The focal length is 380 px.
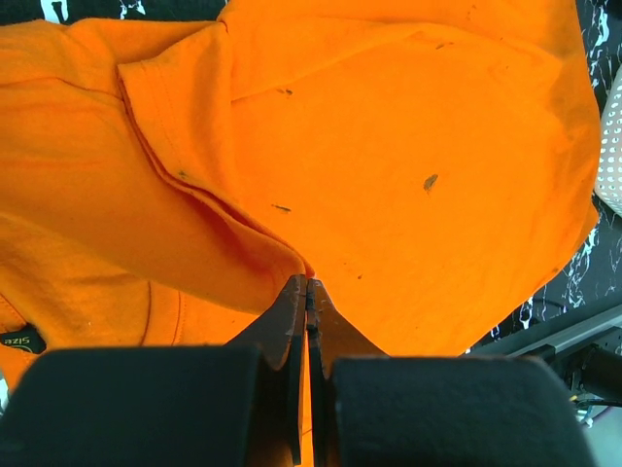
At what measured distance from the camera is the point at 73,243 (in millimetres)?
206

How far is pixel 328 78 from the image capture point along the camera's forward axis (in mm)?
268

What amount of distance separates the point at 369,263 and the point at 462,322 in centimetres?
14.3

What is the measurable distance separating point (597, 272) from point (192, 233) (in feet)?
1.81

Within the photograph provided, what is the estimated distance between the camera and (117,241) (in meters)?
0.21

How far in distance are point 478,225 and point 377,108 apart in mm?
165

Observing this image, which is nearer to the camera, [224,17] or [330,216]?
[224,17]

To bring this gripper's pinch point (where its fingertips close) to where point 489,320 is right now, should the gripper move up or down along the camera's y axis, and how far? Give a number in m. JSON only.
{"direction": "down", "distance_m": 0.071}

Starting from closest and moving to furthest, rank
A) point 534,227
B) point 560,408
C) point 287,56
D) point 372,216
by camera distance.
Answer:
1. point 560,408
2. point 287,56
3. point 372,216
4. point 534,227

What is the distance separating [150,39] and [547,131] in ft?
1.29

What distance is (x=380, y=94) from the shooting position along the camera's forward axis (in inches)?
11.53

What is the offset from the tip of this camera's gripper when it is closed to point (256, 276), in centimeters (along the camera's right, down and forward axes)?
(-3.3, 0.5, 8.7)

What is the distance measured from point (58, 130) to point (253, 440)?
0.714 ft

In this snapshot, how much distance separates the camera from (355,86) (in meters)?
0.28

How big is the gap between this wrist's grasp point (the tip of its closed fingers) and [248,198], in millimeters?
121

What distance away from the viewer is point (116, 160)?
21.1 cm

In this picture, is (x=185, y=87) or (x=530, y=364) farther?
(x=185, y=87)

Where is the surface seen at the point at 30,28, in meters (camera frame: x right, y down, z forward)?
(-0.134, -0.099, 0.179)

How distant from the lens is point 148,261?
0.718 ft

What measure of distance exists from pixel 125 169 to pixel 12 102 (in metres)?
0.06

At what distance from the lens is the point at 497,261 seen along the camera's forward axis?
1.304 feet

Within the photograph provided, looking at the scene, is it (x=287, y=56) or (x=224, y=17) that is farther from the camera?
(x=287, y=56)

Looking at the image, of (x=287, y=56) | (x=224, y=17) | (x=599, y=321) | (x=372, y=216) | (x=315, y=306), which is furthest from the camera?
(x=599, y=321)

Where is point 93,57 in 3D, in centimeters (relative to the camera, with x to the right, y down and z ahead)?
(-11.3, -9.3, 19.4)

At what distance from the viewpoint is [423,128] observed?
12.60 inches

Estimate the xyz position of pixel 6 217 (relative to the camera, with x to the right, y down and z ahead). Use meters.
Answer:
(-0.155, -0.010, 0.189)

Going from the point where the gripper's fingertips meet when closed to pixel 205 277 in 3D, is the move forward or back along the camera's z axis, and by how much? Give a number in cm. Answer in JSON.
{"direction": "forward", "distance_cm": 7.9}
